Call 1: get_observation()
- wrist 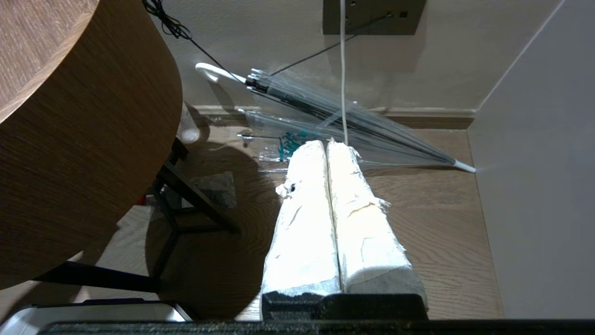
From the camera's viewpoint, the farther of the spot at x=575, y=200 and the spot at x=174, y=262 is the spot at x=174, y=262.
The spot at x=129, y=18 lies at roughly 26.1 centimeters from the camera.
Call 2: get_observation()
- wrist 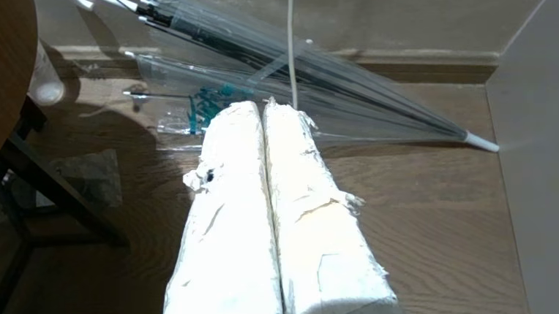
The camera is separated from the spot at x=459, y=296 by 74.6 centimeters.
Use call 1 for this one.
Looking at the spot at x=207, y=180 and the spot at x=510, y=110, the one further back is the spot at x=207, y=180.
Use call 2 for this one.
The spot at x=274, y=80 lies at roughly 73.4 centimeters from the camera.
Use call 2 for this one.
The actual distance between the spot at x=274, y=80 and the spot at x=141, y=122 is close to 24.8 centimeters.
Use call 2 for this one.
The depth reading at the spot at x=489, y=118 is 84.0 centimeters.
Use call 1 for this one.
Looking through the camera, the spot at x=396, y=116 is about 80.1 centimeters away.
